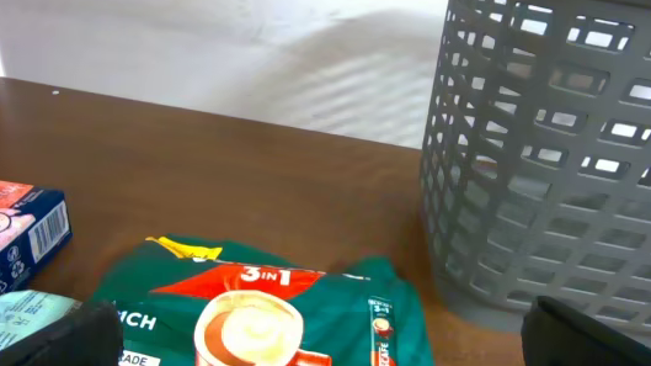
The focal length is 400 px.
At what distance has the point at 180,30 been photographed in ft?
1.872

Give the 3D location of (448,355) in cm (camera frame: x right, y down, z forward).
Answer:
(9.4, 13.1, 30.3)

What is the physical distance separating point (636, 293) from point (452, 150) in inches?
6.51

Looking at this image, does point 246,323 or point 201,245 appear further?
point 201,245

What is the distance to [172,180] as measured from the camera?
451mm

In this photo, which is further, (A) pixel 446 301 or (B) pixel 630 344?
(A) pixel 446 301

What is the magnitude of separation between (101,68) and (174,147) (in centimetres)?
21.4

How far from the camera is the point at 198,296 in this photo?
22.6cm

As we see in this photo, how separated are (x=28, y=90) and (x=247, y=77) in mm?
329

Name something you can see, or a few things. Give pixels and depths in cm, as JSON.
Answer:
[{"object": "green Nescafe coffee packet", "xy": [268, 325], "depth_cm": 22.3}]

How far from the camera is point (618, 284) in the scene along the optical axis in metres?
0.274

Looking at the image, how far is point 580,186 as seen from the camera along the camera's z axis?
0.755 ft

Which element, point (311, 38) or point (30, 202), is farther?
point (311, 38)

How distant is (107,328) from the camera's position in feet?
0.293

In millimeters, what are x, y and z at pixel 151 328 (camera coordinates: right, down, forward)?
(-89, 75, 206)

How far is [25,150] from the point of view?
18.01 inches

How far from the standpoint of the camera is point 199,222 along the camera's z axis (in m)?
0.394

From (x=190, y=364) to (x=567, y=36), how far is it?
248 mm
